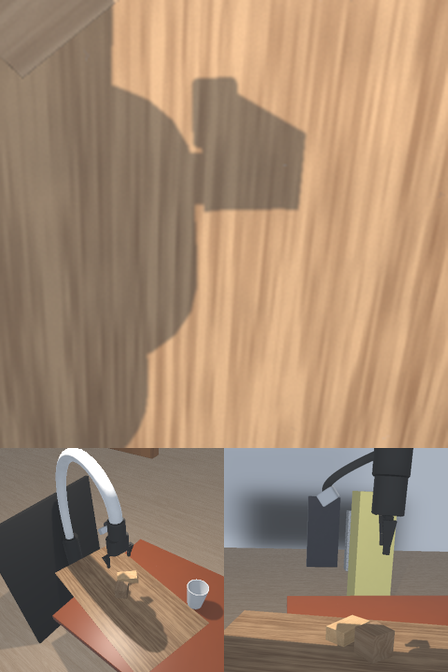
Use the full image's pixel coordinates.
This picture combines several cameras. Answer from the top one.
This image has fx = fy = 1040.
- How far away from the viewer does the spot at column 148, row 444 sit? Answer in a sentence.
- It's roughly 413 millimeters from the lens.
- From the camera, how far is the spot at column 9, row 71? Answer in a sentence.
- The camera is 307 millimeters from the spot at column 9, row 71.
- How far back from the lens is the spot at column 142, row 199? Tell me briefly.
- 340 millimeters or so.
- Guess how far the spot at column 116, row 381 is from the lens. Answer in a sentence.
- It's 390 millimeters away.
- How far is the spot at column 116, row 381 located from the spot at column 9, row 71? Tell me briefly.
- About 136 millimeters apart.
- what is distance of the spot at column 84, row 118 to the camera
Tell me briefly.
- Roughly 320 millimeters from the viewpoint.
